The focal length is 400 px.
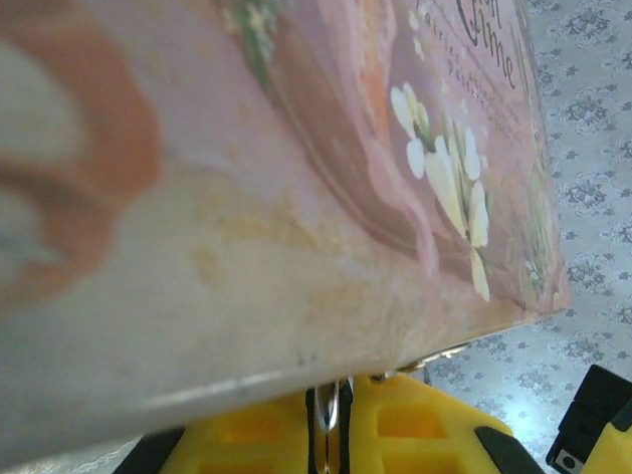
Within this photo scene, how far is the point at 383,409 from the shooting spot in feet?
0.229

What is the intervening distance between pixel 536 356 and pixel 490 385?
0.087 meters

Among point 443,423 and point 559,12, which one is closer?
point 443,423

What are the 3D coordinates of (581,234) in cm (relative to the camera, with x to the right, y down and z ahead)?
(38.4, -0.4, 55.9)

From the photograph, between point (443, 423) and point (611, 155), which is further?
point (611, 155)

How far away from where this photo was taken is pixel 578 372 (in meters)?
0.580

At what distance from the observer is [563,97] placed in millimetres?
549

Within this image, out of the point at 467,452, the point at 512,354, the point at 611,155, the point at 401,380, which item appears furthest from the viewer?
the point at 512,354

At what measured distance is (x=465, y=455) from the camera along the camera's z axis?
5.5 centimetres

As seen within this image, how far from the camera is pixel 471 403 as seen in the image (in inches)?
25.74

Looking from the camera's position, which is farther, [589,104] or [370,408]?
[589,104]

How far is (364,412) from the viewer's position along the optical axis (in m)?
0.068

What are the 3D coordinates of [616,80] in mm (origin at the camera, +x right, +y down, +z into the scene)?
(406, -212, 521)

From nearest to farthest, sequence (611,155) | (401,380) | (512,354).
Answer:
(401,380)
(611,155)
(512,354)

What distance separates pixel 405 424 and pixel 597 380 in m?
0.198

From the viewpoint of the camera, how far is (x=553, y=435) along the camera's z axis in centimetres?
59.3

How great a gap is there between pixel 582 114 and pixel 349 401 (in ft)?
2.069

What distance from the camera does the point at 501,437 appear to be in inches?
2.31

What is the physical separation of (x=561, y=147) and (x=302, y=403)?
24.59 inches

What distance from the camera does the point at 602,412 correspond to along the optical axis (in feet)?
0.665

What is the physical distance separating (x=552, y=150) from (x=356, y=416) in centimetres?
62.1

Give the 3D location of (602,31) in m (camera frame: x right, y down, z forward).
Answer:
(0.387, -0.278, 0.521)
